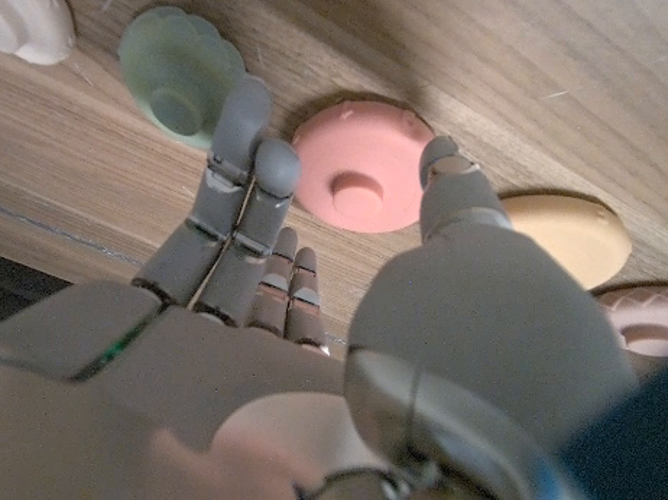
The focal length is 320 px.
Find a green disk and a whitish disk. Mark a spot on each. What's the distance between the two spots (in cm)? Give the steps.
Green disk: at (181, 70), depth ≈ 14.0 cm
Whitish disk: at (6, 12), depth ≈ 13.3 cm
Difference in the image plane ≈ 7.2 cm
Depth difference = 14.0 − 13.3 = 0.7 cm
Straight-line distance = √(difference in the image plane² + depth difference²) = √(7.2² + 0.7²) = 7.2 cm
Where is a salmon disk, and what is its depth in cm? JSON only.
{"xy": [362, 159], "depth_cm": 15.7}
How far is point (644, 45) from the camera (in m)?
0.11
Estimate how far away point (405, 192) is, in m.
0.17
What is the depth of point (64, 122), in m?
0.22
